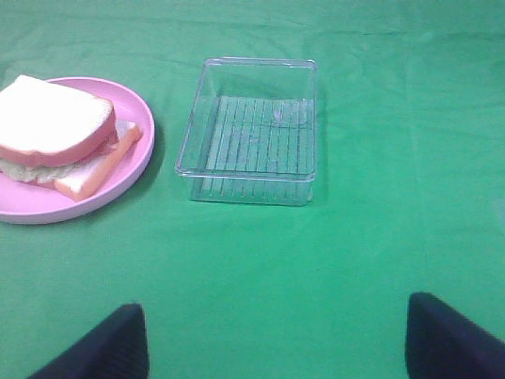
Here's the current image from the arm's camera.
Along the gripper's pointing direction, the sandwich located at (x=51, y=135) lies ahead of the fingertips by 0.355 m.
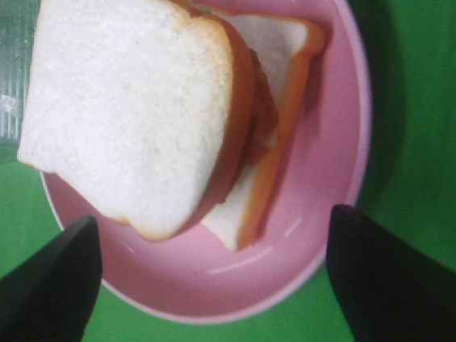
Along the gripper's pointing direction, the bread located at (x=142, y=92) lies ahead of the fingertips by 0.069 m.
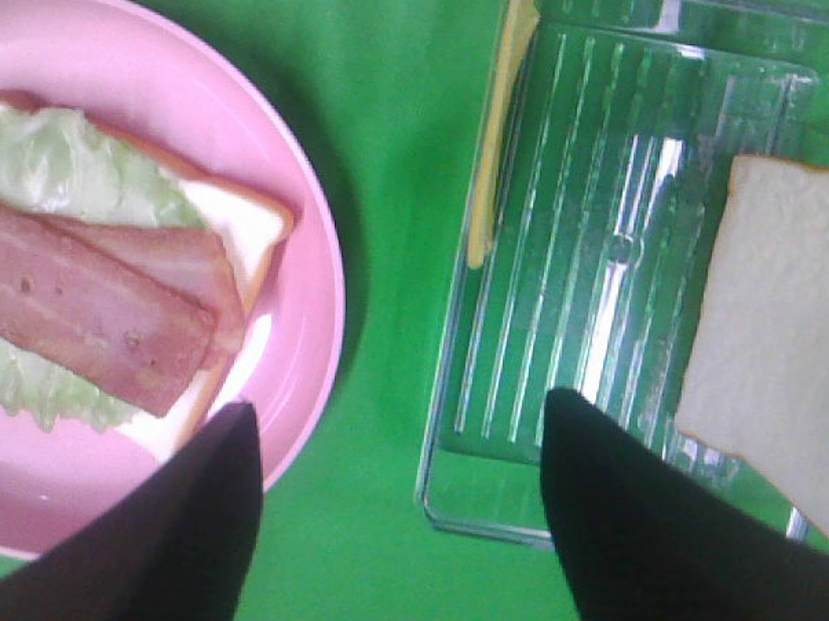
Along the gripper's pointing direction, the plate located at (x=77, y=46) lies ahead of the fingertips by 0.167 m.
